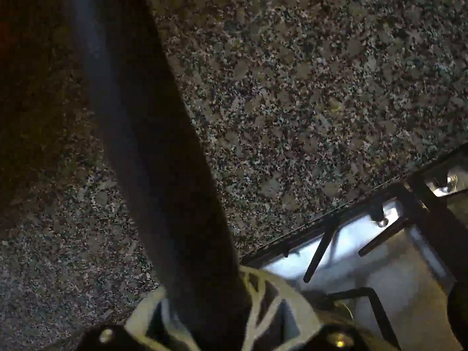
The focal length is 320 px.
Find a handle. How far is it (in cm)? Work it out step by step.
Position in the image: (151, 143)
Opposite edges: (108, 155), (191, 124)
Size in pixels = sqrt((191 - 108)^2 + (155 - 124)^2) = 89 px
Real size: about 2.1 cm
Depth = focal length * real size / size in pixels = 320 * 2.1 / 89 = 7.6 cm
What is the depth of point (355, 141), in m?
0.426
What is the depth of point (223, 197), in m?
0.477
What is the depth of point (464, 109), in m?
0.391
